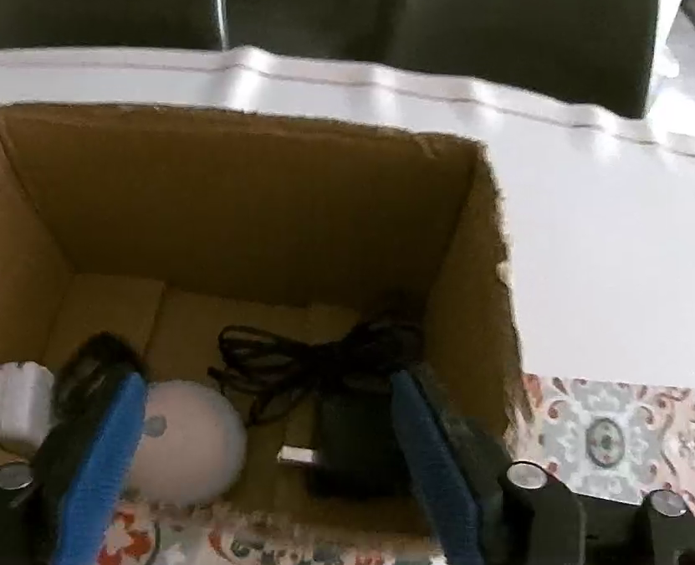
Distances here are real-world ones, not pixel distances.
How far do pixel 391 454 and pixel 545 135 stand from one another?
334 mm

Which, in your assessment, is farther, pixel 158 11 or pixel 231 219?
pixel 158 11

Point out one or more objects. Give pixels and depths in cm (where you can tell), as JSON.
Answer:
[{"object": "white square charger", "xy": [18, 403], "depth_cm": 21.6}, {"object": "black round hub", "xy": [93, 365]}, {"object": "black adapter", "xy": [358, 444], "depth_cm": 25.3}, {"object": "open cardboard box", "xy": [227, 186], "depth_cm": 22.8}]

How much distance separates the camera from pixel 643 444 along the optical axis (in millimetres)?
289

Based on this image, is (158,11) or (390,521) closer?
(390,521)

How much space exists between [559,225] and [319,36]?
1573 millimetres

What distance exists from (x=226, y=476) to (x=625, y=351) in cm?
27.4

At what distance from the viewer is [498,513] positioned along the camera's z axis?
7.1 centimetres

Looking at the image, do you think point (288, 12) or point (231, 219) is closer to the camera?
point (231, 219)

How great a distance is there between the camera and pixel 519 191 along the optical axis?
1.310 ft

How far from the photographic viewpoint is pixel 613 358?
32.2 centimetres

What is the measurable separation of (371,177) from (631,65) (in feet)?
1.84

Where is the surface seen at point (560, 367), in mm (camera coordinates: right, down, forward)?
(141, 56, 317)

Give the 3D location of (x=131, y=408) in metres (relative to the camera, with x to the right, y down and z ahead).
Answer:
(-0.045, 0.027, 0.100)

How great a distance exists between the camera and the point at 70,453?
7.6cm

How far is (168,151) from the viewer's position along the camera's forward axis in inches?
8.33

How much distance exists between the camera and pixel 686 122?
1.75 metres

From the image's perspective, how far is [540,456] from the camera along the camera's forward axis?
11.19 inches
